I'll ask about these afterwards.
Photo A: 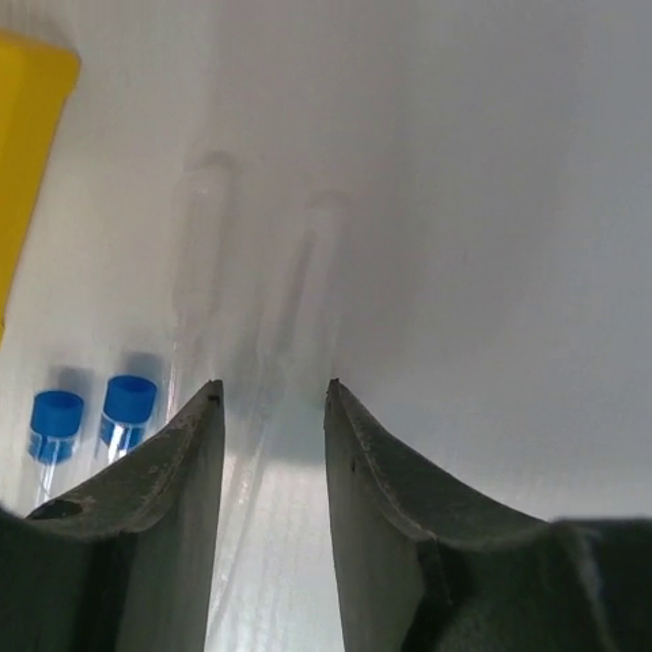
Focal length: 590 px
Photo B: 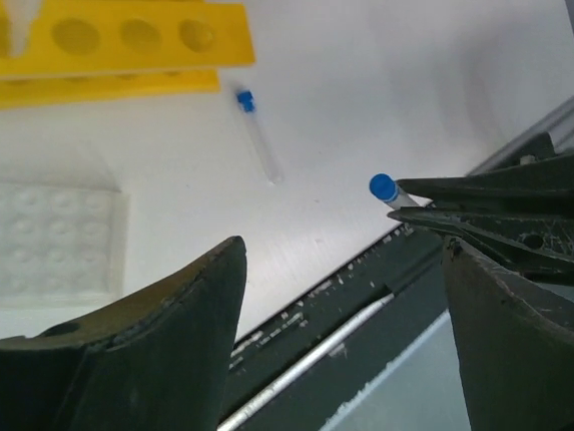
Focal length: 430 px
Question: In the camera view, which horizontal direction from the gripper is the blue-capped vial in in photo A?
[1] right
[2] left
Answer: [2] left

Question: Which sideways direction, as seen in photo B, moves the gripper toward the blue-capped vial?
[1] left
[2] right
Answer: [2] right

